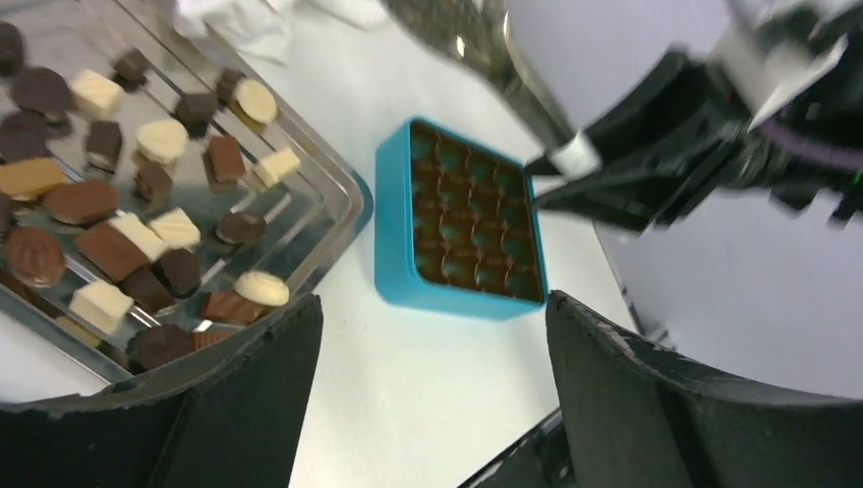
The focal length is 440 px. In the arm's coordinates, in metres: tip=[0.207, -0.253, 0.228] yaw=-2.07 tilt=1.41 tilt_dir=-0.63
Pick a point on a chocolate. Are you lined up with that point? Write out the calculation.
Chocolate: pixel (34, 253)
Spot straight below the gripper: (240, 391)
Offset right in the image ≈ -0.133 m
Offset up in the image ≈ 0.063 m
Image right, in the arm's axes = (cos(yaw), sin(yaw)) = (cos(-2.07), sin(-2.07)) = (-0.479, -0.878)
Image up, in the arm's axes = (-sin(yaw), cos(yaw)) = (0.878, -0.479)
Move = offset right × image right + offset up × image up = -0.133 × (-0.479, -0.878) + 0.063 × (0.878, -0.479) = (0.119, 0.087) m
New position = tip + move = (0.207, -0.253) + (0.119, 0.087) = (0.326, -0.166) m
Length of the move = √(0.119² + 0.087²) = 0.147 m
Lined up (within 0.02 m)? 0.147 ≥ 0.02, so no
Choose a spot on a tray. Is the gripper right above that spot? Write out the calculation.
Tray: pixel (459, 264)
Spot straight below the gripper: (240, 391)
Offset right in the image ≈ 0.170 m
Offset up in the image ≈ 0.129 m
Image right, in the arm's axes = (cos(yaw), sin(yaw)) = (cos(-2.07), sin(-2.07)) = (-0.479, -0.878)
Image up, in the arm's axes = (-sin(yaw), cos(yaw)) = (0.878, -0.479)
Move = offset right × image right + offset up × image up = 0.170 × (-0.479, -0.878) + 0.129 × (0.878, -0.479) = (0.032, -0.211) m
New position = tip + move = (0.207, -0.253) + (0.032, -0.211) = (0.239, -0.464) m
Length of the move = √(0.032² + (-0.211)²) = 0.213 m
Lined up (within 0.02 m)? 0.213 ≥ 0.02, so no
